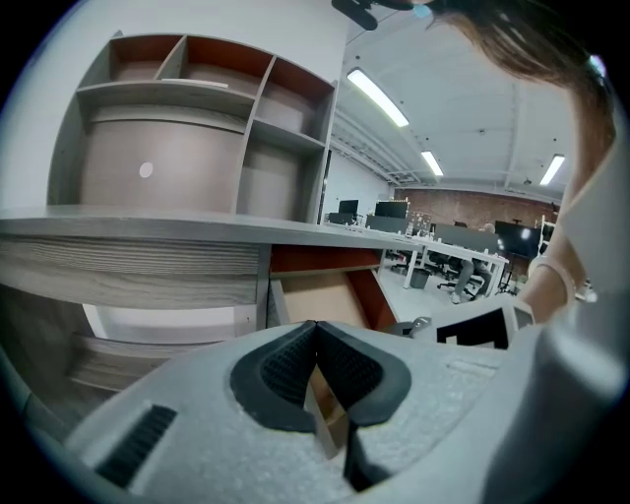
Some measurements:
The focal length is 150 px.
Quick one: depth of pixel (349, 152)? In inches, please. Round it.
Pixel (349, 152) sits about 135 in away.
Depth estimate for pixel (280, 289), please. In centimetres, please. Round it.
Looks like 15 cm.
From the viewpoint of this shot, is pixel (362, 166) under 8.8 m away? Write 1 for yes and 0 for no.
1
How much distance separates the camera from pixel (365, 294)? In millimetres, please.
Estimated at 270 mm.
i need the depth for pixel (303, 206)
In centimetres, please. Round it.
Roughly 55 cm from the viewpoint.
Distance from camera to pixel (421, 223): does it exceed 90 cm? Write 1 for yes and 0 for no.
1
